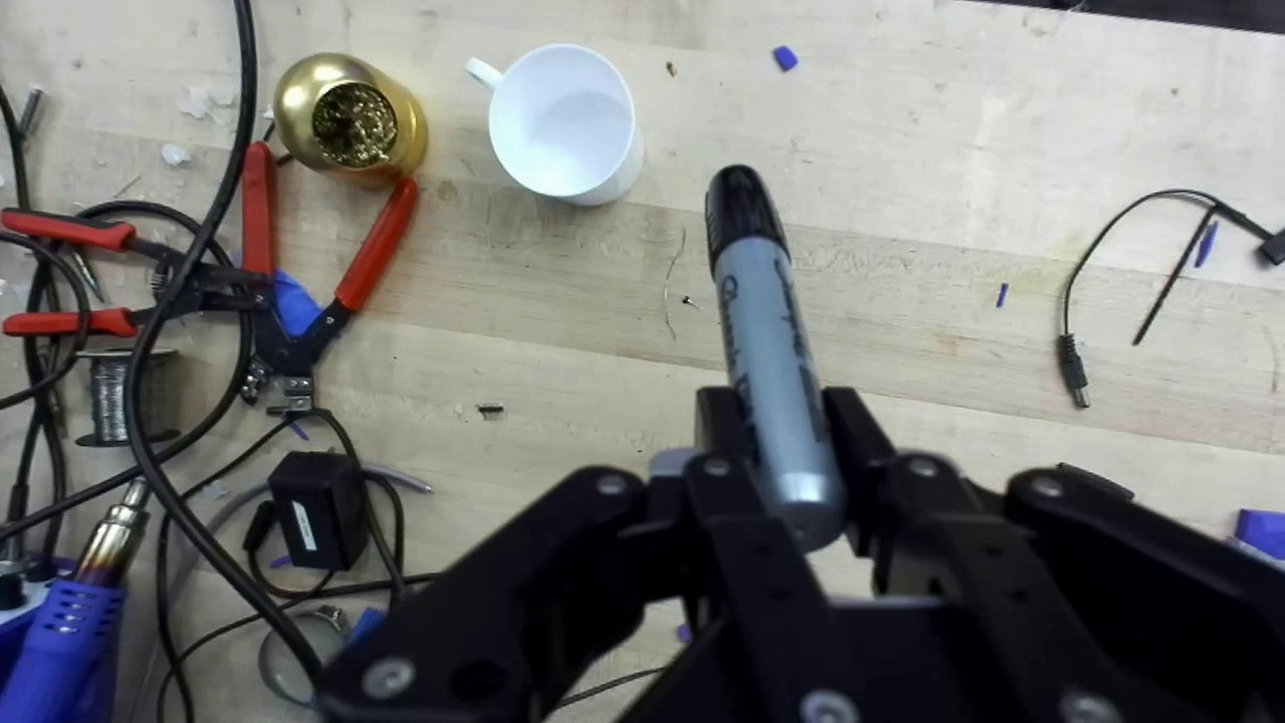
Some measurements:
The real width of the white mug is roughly 3in.
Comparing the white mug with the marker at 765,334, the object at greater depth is the white mug.
